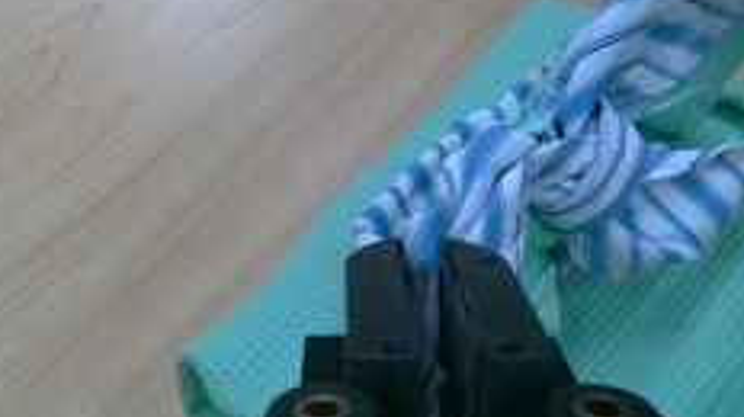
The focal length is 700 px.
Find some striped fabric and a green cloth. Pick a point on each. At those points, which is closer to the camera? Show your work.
Striped fabric: pixel (636, 203), depth ~ 14.0 cm
Green cloth: pixel (700, 335), depth ~ 18.0 cm
Depths: 14.0 < 18.0
Closer: striped fabric
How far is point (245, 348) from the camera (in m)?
0.185
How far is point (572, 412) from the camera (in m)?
0.070
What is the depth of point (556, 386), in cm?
7.5
